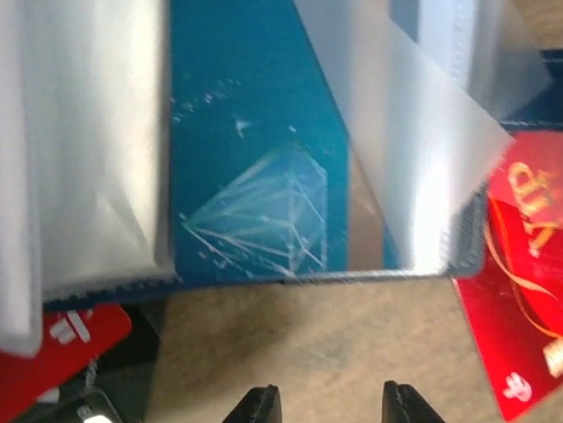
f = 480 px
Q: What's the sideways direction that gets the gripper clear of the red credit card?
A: left
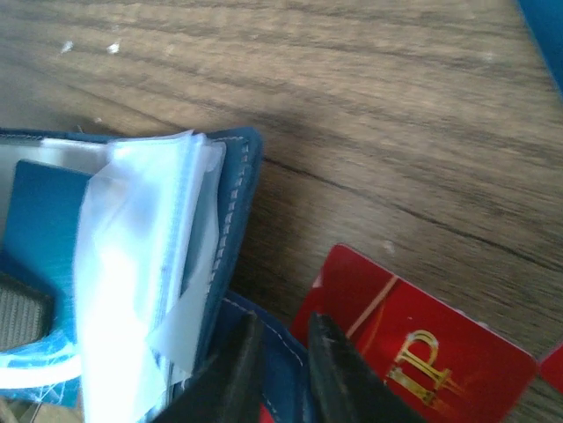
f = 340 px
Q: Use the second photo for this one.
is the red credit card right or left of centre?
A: right
